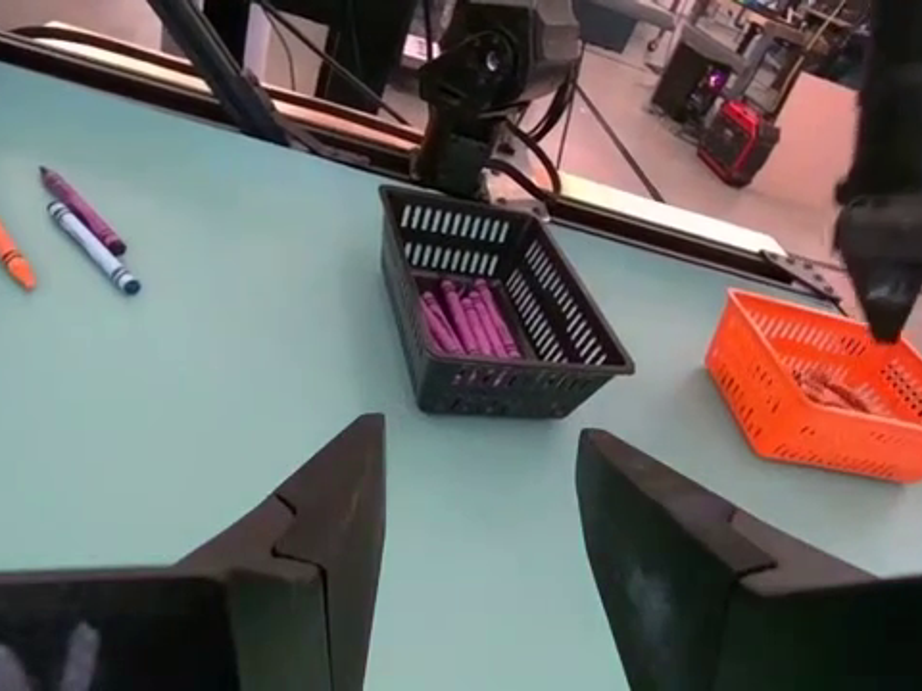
After a horizontal flip of this photo, the gripper would be on which side of the blue crayon at (68, 221): right or left?

left

If a tool sits on the right side of the blue crayon at (68, 221) in the camera's view and pushes it sideways, will the blue crayon at (68, 221) move away from the gripper?

yes

